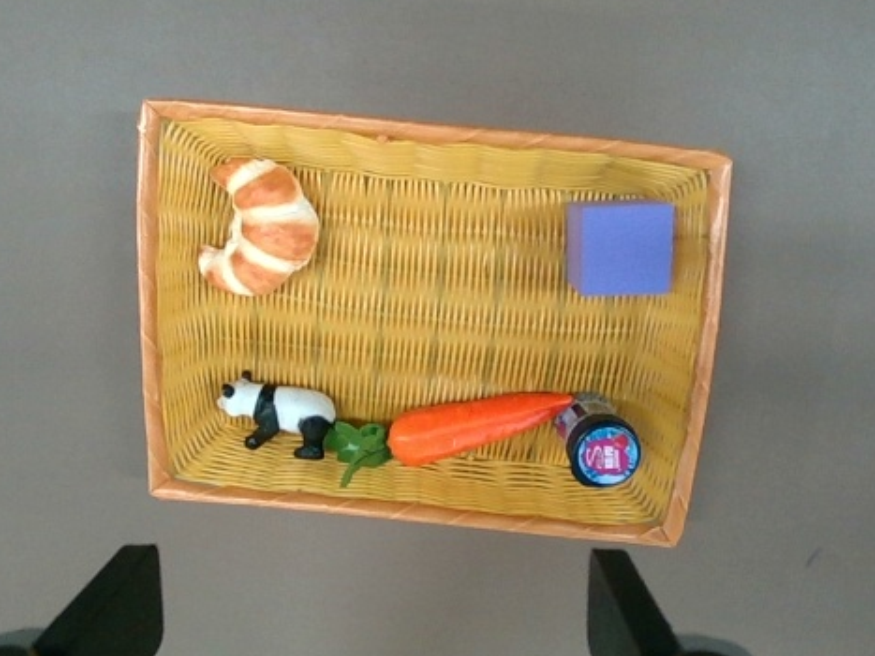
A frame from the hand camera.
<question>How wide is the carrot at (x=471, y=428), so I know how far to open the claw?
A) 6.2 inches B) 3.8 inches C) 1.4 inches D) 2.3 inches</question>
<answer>C)</answer>
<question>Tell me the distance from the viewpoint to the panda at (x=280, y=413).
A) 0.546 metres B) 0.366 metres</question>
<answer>A)</answer>
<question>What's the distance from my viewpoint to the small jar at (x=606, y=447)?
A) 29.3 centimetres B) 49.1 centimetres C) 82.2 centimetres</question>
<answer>B)</answer>
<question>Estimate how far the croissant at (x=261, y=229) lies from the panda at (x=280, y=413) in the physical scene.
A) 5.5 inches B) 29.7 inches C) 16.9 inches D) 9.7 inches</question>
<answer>A)</answer>
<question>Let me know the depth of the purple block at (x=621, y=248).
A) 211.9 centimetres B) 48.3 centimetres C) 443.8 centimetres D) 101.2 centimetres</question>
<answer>B)</answer>
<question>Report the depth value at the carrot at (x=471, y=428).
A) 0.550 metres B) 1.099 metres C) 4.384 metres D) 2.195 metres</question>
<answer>A)</answer>
